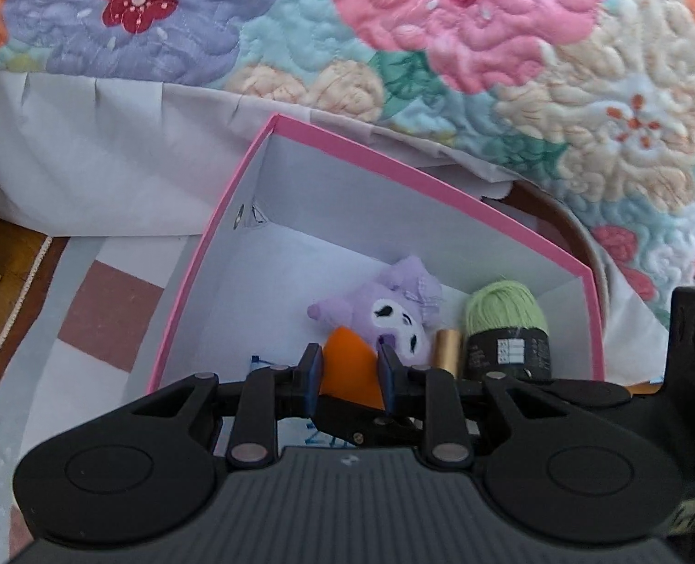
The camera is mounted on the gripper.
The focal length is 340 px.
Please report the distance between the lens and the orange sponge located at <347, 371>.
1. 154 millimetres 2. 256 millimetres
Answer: 1.
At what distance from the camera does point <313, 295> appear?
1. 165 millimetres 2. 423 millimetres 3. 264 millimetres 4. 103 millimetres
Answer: 3.
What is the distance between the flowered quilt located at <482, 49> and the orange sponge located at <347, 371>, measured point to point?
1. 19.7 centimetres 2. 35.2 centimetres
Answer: 1.
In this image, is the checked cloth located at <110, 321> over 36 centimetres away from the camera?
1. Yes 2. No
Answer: 2.
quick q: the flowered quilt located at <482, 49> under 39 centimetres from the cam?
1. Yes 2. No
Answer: 1.
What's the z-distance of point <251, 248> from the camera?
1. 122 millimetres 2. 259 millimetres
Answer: 2.
